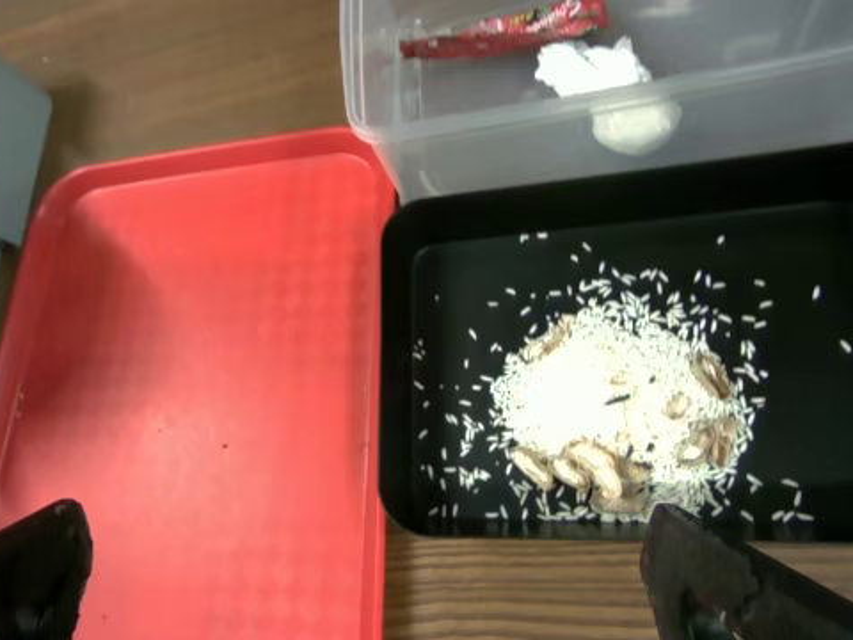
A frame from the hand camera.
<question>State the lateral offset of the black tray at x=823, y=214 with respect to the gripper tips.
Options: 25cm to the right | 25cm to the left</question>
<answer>25cm to the right</answer>
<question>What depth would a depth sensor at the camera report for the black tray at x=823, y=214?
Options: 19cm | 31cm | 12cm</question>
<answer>31cm</answer>
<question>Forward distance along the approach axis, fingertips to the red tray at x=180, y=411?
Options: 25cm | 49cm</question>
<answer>25cm</answer>
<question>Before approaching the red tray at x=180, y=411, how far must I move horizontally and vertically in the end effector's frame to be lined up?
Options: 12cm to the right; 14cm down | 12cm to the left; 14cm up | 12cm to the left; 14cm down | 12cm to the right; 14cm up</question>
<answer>12cm to the left; 14cm down</answer>
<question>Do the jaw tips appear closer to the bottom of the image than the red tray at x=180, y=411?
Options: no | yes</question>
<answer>yes</answer>
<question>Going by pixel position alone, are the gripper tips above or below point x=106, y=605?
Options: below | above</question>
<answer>above</answer>
